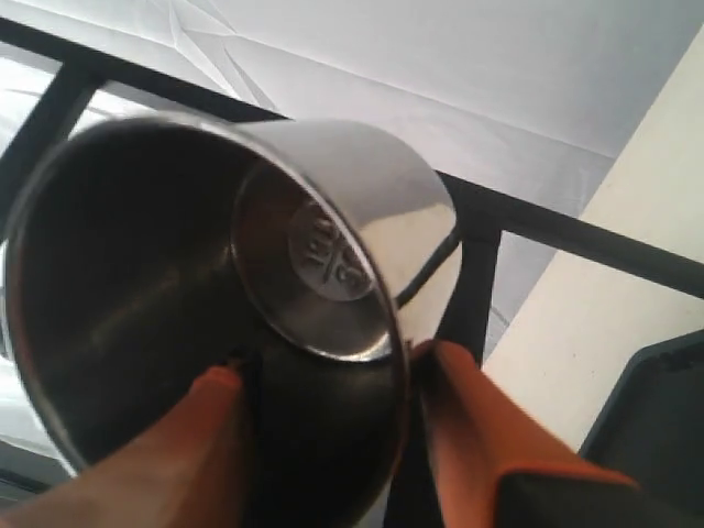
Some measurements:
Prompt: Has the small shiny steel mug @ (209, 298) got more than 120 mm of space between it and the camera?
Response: yes

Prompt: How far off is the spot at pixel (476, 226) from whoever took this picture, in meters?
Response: 0.193

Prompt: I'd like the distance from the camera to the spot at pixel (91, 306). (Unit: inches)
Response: 5.4

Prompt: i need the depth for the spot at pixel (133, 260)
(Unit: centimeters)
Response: 14.3

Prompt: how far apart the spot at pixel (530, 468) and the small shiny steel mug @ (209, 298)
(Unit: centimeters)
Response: 10.9

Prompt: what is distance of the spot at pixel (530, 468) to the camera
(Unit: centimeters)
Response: 7.3

